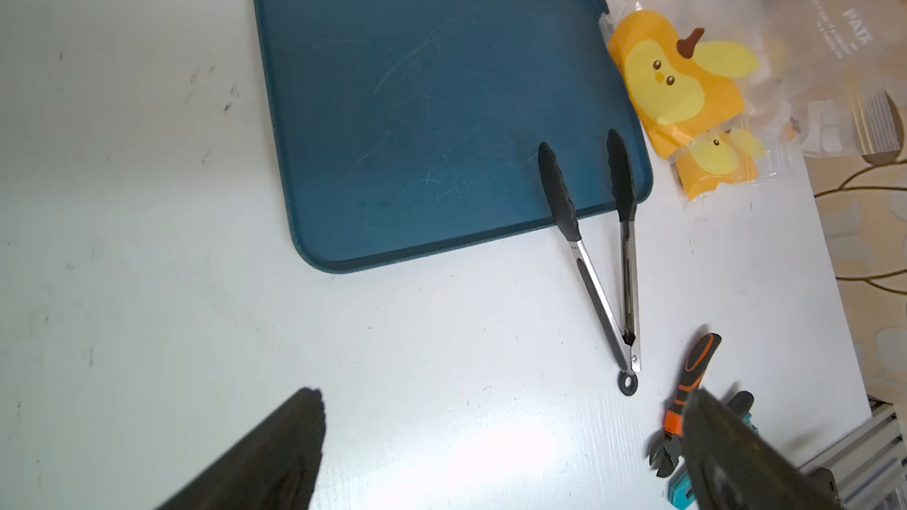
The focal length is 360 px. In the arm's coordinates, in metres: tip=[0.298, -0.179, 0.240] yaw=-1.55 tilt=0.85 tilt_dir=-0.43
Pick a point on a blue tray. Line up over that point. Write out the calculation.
Blue tray: pixel (435, 64)
Going straight down, the gripper lands at: (380, 344)
Error right in the image ≈ 0.029 m
Error up in the image ≈ 0.238 m
Image right, in the arm's axes = (cos(yaw), sin(yaw)) = (cos(-1.55), sin(-1.55)) = (0.021, -1.000)
Image up, in the arm's axes = (-sin(yaw), cos(yaw)) = (1.000, 0.021)
Move = error right × image right + error up × image up = 0.029 × (0.021, -1.000) + 0.238 × (1.000, 0.021) = (0.239, -0.024) m
Target = tip + move = (0.298, -0.179) + (0.239, -0.024) = (0.537, -0.203) m
Distance to move = √(0.239² + (-0.024)²) = 0.240 m
Lined up to begin with (within 0.02 m)? 0.240 ≥ 0.02, so no
